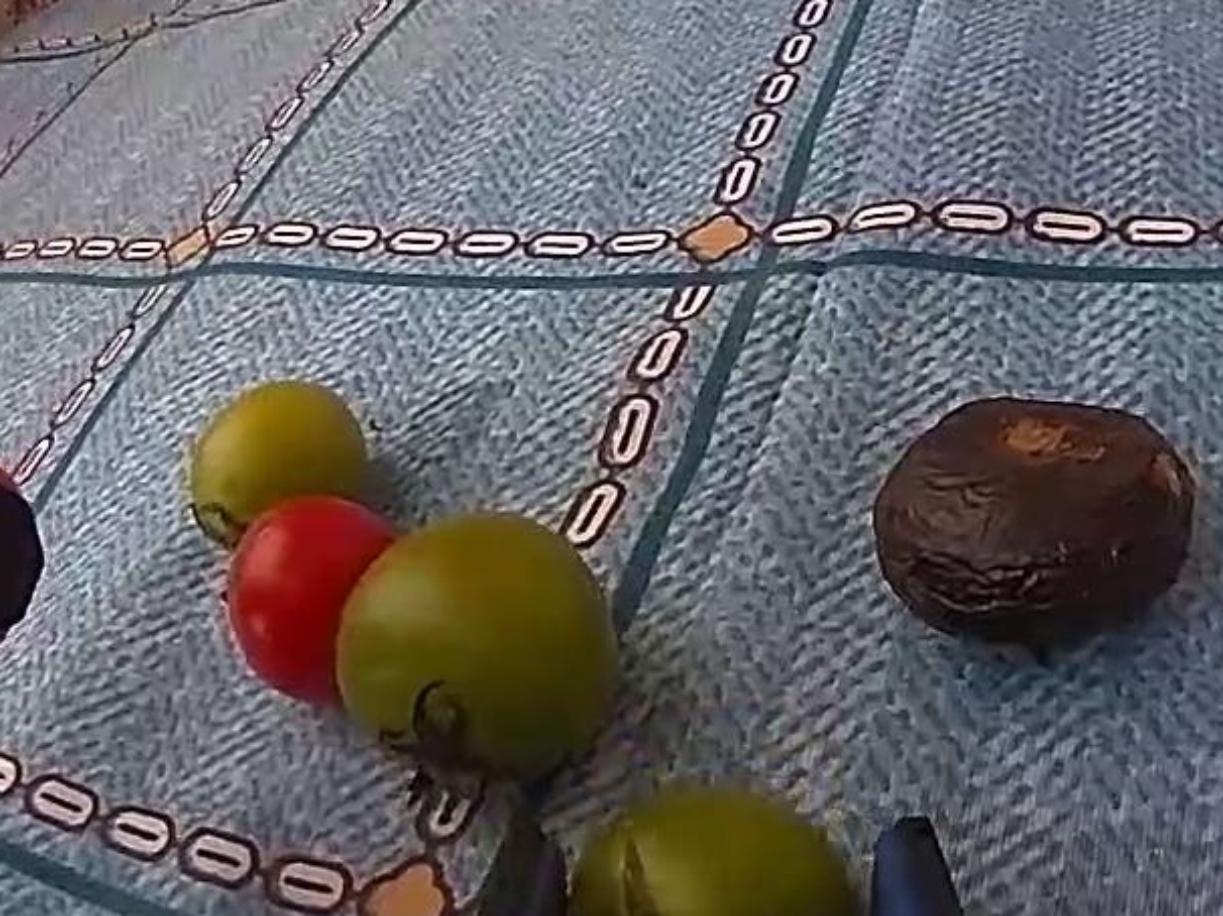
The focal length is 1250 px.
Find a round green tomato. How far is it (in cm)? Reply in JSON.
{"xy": [479, 654], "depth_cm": 14.1}
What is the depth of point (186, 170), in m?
0.288
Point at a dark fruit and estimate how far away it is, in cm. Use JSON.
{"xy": [1038, 527], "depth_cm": 13.4}
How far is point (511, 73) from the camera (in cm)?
27.8
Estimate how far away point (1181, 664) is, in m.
0.146
